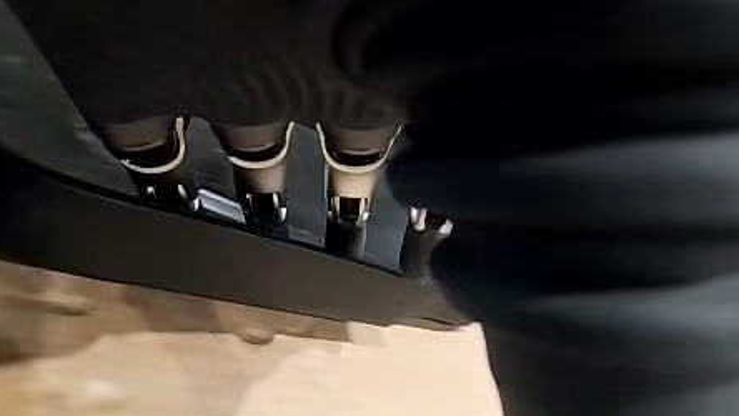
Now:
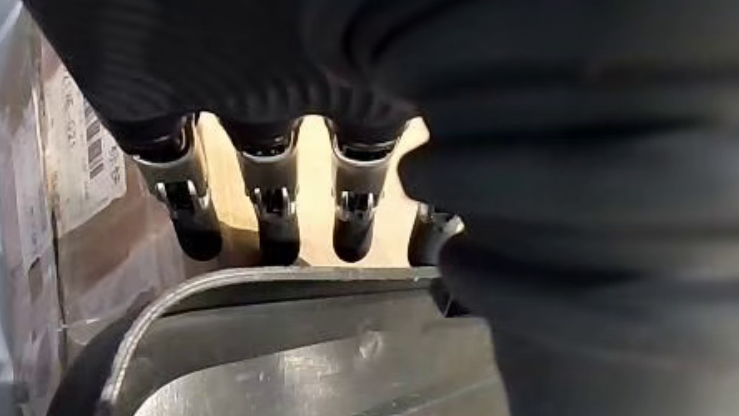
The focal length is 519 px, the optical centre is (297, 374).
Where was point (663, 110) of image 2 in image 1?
on the gripper
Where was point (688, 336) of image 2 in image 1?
on the gripper
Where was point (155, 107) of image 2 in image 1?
on the gripper
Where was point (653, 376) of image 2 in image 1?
on the gripper
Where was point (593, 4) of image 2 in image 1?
on the gripper
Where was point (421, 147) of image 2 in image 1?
on the gripper
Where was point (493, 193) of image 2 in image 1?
on the gripper
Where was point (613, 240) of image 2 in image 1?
on the gripper
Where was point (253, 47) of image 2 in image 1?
on the gripper
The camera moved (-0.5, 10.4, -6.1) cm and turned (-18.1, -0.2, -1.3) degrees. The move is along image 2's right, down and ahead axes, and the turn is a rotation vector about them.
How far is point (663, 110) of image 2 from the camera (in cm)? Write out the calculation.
Match in image 1: it moves with the camera, so can't triangulate
Depth by eye ≈ 4.8 cm
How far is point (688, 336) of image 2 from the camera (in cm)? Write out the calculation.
Match in image 1: it moves with the camera, so can't triangulate
Depth by eye ≈ 5.2 cm
